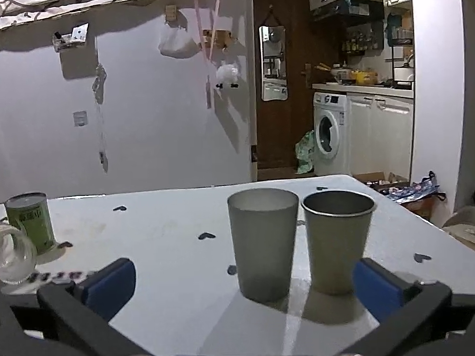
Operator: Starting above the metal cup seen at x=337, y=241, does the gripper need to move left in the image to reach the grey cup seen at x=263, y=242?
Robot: Yes.
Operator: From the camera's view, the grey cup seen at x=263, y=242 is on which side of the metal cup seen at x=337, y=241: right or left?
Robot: Left.
